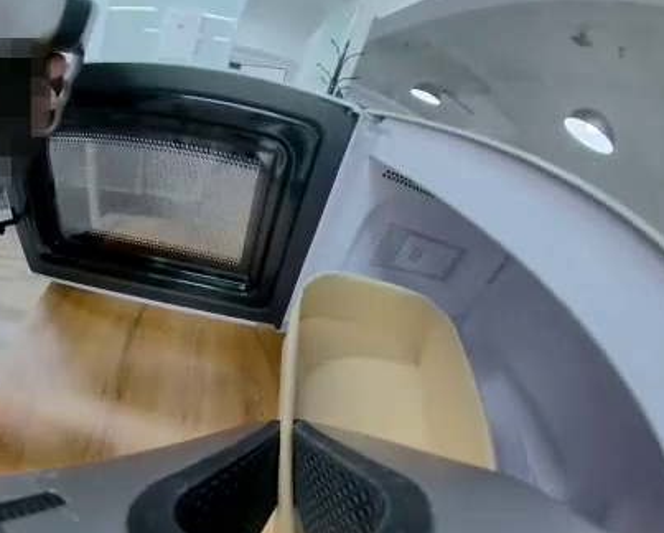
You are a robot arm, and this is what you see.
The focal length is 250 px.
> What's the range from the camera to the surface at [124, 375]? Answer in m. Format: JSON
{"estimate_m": 0.169}
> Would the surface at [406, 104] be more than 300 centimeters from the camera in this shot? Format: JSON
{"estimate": true}
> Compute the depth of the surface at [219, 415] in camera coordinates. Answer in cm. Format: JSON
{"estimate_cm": 18.4}
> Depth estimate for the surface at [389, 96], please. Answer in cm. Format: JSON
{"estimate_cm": 401.5}
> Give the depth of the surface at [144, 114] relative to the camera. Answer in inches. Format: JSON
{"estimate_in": 5.9}
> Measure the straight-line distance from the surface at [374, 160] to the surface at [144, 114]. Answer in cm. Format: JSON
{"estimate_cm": 18.4}
